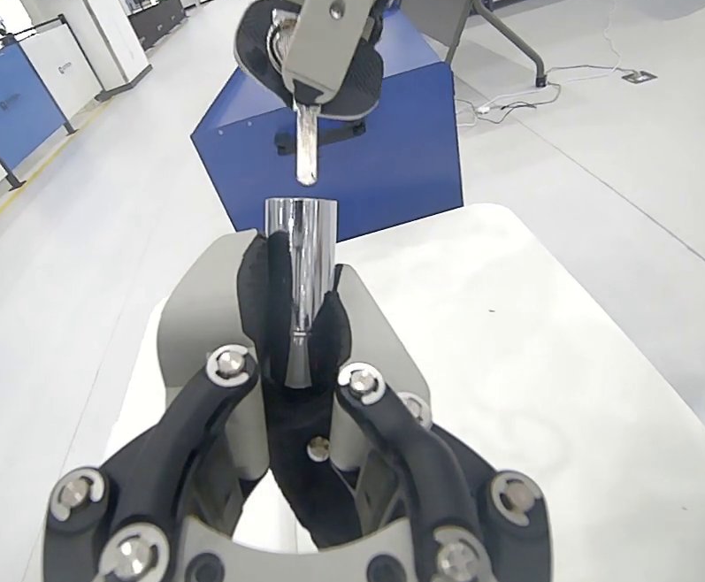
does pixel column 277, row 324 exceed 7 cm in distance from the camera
yes
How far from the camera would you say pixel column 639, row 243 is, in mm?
about 1430 mm
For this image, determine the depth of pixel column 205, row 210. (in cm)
about 229.5 cm
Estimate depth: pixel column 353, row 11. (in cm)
about 13.7 cm
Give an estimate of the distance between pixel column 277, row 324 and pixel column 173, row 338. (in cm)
about 2.7 cm
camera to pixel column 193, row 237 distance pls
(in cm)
about 209.5 cm
